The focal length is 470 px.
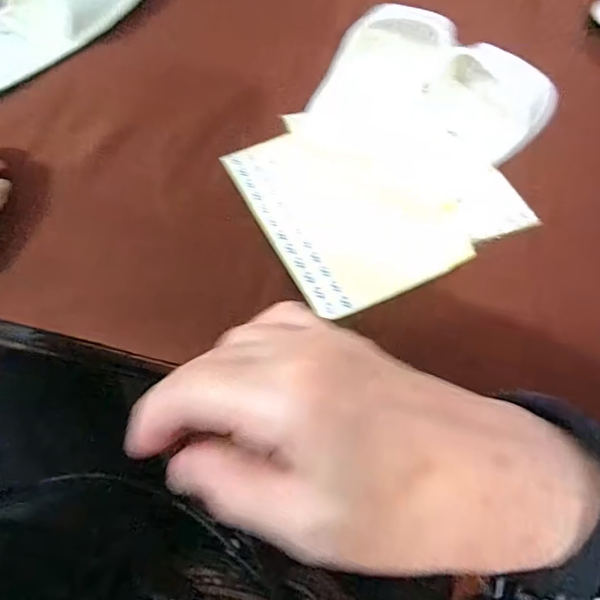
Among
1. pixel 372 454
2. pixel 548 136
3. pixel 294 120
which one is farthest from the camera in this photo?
pixel 548 136

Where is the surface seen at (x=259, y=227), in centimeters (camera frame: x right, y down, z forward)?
(-3.3, -5.8, 35.4)

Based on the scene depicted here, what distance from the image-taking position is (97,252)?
0.346 metres

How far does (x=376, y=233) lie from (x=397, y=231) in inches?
0.66

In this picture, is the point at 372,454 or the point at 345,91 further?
the point at 345,91

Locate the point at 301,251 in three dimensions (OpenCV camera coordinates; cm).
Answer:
(-0.1, -3.9, 34.9)

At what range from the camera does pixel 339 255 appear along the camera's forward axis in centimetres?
35.3

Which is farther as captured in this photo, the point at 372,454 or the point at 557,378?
the point at 557,378

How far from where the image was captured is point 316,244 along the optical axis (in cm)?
35.4

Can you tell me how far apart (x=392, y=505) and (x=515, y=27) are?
599 millimetres

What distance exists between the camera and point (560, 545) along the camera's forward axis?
5.74 inches

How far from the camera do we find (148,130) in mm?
394

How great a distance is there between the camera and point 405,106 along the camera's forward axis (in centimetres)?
42.1

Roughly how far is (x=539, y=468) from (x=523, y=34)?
566 mm

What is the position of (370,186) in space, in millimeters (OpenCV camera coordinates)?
(57, -99, 389)

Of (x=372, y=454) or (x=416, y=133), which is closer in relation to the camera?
(x=372, y=454)

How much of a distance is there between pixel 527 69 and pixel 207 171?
33.7 centimetres

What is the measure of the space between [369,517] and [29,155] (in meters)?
0.366

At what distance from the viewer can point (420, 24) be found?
41.6 cm

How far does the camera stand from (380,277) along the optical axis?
348 mm

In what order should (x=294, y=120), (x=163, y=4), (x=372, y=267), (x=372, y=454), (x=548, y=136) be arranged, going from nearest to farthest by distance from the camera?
(x=372, y=454) < (x=372, y=267) < (x=294, y=120) < (x=163, y=4) < (x=548, y=136)

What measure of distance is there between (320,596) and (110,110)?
429 mm

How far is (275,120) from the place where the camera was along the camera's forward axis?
1.384 feet
